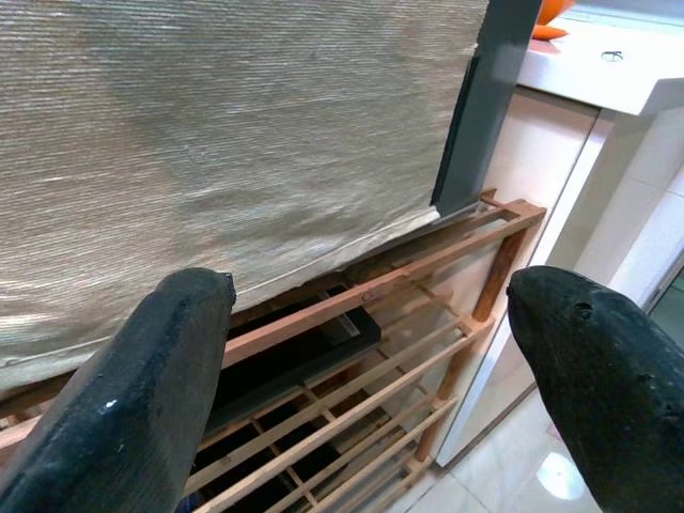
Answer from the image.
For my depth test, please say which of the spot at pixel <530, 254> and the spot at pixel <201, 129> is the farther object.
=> the spot at pixel <530, 254>
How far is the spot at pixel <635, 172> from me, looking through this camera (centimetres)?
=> 61.3 centimetres
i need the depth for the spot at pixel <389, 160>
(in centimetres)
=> 30.6 centimetres
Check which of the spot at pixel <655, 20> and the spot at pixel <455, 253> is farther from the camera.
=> the spot at pixel <655, 20>
